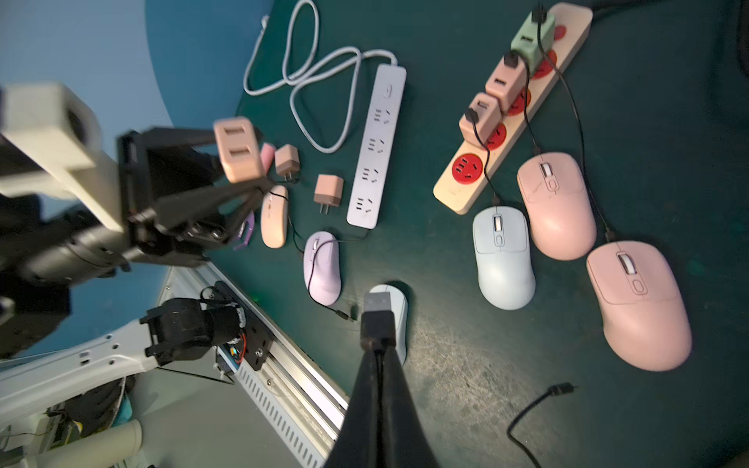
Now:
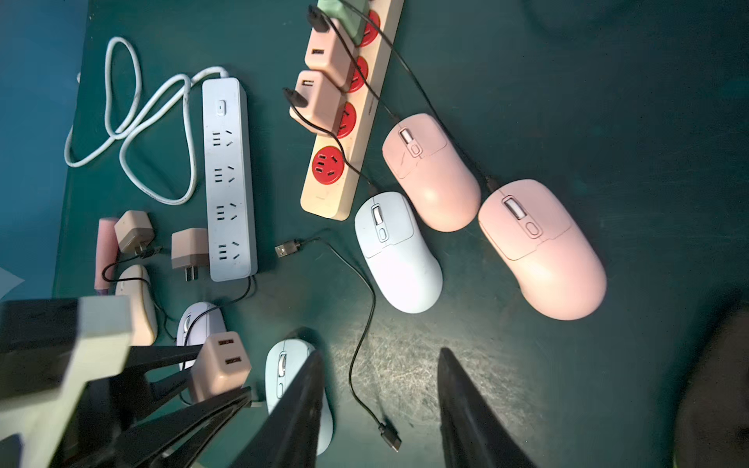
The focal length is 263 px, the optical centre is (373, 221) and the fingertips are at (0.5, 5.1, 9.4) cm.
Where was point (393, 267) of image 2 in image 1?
[498, 268]
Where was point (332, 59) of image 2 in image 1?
[510, 90]
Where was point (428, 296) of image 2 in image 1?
[517, 300]
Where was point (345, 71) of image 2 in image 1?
[512, 100]
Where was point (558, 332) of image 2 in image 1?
[626, 374]
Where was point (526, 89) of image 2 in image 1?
[677, 166]
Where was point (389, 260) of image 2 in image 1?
[497, 261]
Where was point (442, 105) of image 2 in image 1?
[588, 153]
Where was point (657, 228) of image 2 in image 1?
out of view
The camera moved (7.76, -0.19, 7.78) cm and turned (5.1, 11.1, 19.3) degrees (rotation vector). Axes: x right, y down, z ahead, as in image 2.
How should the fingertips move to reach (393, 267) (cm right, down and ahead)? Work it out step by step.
In image 1: (498, 268)
Lens distortion: small
With the camera's turn undone = (498, 268) rotated by (-5.1, -11.1, -19.3) degrees = (454, 254)
Shift in x = 454 - 393 = 61 px
Pixels from centre = 454 - 373 = 81 px
Depth = (focal length * move right - pixels from centre * move ahead) / shift = (263 * 7.76 - 81 * 7.78) / 61 = (2040.88 - 630.18) / 61 = 1410.7 / 61 = 23.1 cm
Right of the camera: about 1.8 cm
Down from the camera: about 3.8 cm
From the fingertips = (right, down, depth) - fingertips = (1.8, 3.8, 23.1) - (0.5, 5.1, 9.4) = (1.3, -1.3, 13.7) cm
Between the fingers? no
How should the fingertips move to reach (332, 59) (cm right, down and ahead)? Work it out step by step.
In image 1: (510, 90)
Lens distortion: small
With the camera's turn undone = (510, 90) rotated by (-5.1, -11.1, -19.3) degrees = (406, 99)
Shift in x = 406 - 332 = 74 px
Pixels from centre = 406 - 373 = 33 px
Depth = (focal length * move right - pixels from centre * move ahead) / shift = (263 * 7.76 - 33 * 7.78) / 74 = (2040.88 - 256.74) / 74 = 1784.14 / 74 = 24.1 cm
Right of the camera: about -3.8 cm
Down from the camera: about -13.9 cm
From the fingertips = (right, down, depth) - fingertips = (-3.8, -13.9, 24.1) - (0.5, 5.1, 9.4) = (-4.3, -19.0, 14.7) cm
Between the fingers? no
